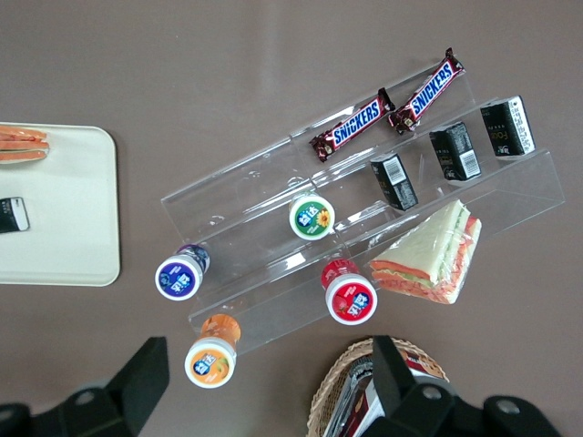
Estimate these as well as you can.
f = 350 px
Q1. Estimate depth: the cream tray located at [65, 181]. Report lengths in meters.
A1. 0.575

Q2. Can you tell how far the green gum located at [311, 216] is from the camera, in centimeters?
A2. 42.9

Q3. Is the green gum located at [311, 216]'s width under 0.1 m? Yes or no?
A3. Yes

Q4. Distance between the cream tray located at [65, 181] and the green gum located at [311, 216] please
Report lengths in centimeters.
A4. 43.1

